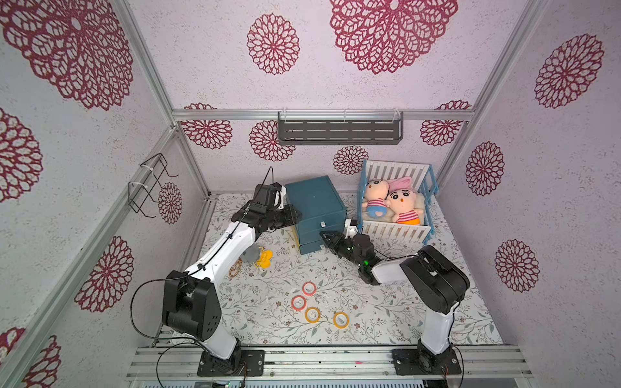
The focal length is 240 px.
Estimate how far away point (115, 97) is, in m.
0.695
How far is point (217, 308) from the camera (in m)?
0.479
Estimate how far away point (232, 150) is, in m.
1.095
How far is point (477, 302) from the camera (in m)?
0.885
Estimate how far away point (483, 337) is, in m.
0.808
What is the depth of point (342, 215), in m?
0.884
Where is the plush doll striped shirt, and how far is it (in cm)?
(401, 203), 100.1 cm
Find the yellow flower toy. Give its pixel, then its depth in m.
(264, 261), 0.989 m
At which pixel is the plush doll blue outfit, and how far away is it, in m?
(377, 191), 1.051 m
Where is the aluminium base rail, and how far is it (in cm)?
(157, 363), 70.7 cm
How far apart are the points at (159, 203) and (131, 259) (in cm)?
23.2
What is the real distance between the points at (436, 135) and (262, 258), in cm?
91.9
